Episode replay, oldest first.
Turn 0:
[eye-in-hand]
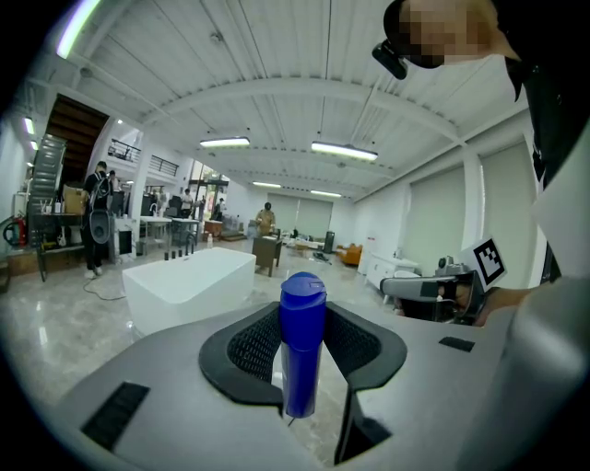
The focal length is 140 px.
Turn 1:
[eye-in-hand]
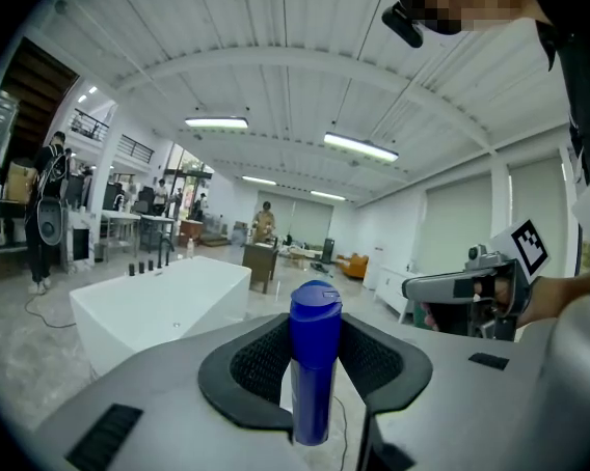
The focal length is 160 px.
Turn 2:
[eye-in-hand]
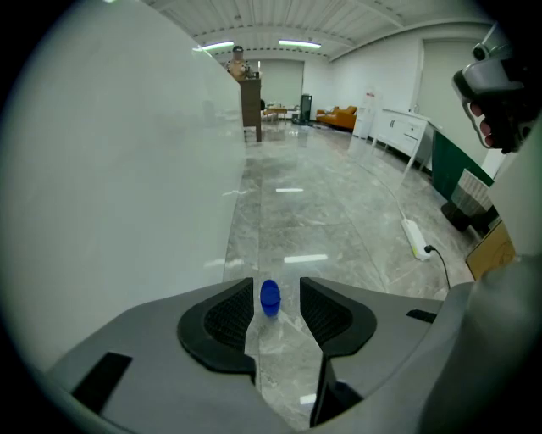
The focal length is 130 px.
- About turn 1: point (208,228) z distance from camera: 19 ft
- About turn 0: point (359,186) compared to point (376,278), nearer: point (376,278)
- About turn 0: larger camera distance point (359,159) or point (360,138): point (359,159)
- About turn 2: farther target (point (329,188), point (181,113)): point (329,188)
